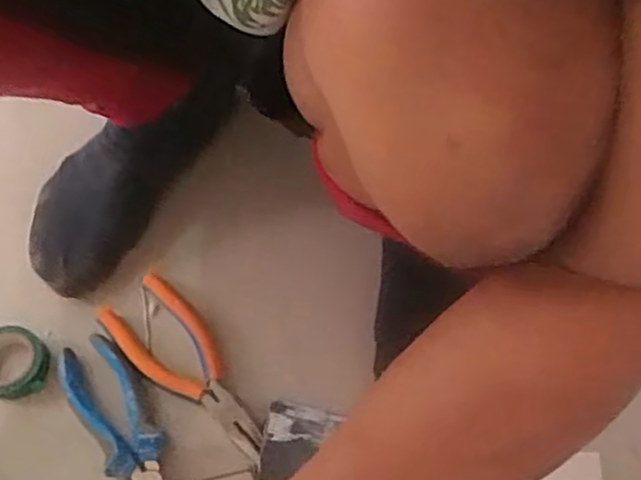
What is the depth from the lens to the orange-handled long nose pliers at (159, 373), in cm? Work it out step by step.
Edges: (100, 307), (259, 466)
Real size across the line of sight ~ 18.2 cm
Size in the image = sqrt((259 - 100)**2 + (466 - 307)**2) = 225 px
Focal length ~ 710 px
Distance from the camera = focal length * real size / size in the image = 710 * 18.2 / 225 = 57.4 cm
